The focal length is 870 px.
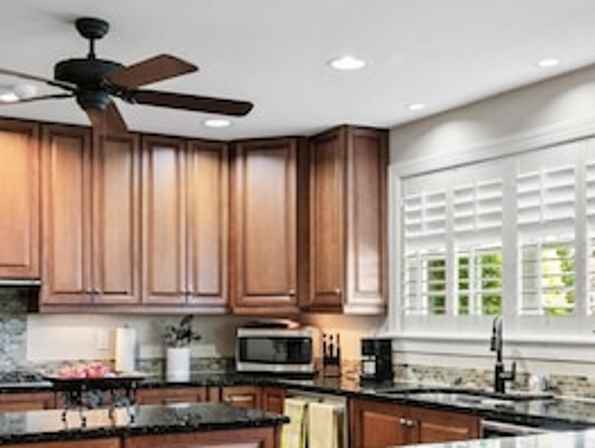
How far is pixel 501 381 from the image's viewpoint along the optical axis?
442cm

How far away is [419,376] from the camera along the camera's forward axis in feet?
17.0

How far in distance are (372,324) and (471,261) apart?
0.94 m

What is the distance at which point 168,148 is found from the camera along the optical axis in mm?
5650

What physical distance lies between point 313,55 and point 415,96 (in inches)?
37.1

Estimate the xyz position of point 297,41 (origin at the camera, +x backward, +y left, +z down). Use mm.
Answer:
(-3769, 6, -767)

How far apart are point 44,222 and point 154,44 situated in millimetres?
1879

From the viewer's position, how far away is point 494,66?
13.7 ft

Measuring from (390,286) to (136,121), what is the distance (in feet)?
6.06

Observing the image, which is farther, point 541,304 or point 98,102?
point 541,304

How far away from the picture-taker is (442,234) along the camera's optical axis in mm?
5148

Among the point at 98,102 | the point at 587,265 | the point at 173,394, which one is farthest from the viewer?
the point at 173,394

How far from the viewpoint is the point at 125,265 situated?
17.8ft

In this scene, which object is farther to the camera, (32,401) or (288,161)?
(288,161)

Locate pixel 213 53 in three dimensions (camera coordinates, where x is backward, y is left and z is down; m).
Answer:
(-3.90, 0.38, -0.75)

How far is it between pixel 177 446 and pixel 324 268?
8.30 feet

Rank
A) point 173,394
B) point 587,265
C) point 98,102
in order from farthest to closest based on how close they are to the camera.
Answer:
1. point 173,394
2. point 587,265
3. point 98,102

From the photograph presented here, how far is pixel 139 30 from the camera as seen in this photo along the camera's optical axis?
3.54 m

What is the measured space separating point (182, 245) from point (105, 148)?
79cm

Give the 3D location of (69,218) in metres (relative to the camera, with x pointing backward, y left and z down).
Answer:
(-5.27, 1.40, -0.03)

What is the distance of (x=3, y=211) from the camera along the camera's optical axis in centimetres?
505

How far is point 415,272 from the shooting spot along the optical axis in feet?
17.5

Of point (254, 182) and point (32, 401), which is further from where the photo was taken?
point (254, 182)
